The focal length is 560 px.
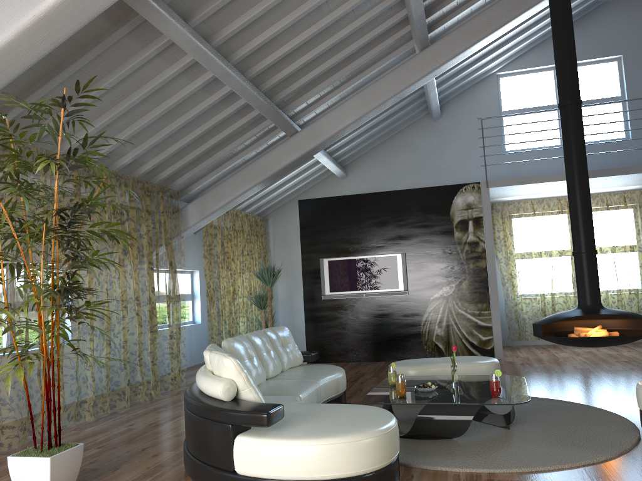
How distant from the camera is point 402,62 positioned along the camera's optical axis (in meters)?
7.68

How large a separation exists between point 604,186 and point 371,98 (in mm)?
4195

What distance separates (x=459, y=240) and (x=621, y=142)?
11.8 feet

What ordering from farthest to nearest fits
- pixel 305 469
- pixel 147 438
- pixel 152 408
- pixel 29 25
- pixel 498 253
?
pixel 498 253 > pixel 152 408 > pixel 147 438 > pixel 29 25 > pixel 305 469

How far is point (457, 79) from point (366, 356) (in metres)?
4.92

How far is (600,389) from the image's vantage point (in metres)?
5.49

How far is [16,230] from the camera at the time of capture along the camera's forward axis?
3641 mm

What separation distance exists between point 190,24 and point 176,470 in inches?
138

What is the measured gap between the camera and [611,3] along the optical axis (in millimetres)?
9546

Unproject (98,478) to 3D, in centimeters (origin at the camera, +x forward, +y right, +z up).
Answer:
(362, -145, -155)

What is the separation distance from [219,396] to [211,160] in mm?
4625

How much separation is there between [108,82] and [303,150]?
296 centimetres

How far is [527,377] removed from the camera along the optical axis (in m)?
6.42

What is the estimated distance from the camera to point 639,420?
428cm

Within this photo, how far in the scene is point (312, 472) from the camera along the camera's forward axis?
285 cm

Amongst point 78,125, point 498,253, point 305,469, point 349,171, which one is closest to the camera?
point 305,469

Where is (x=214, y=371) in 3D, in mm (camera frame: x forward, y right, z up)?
(3553, -683, -835)

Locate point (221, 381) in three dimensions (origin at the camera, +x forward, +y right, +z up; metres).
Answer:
(3.29, -0.59, -0.84)

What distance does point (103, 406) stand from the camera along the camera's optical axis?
8.61 m

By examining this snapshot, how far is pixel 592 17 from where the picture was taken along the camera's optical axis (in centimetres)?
961

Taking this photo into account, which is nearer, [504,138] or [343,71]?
[343,71]

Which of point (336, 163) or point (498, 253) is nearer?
point (336, 163)
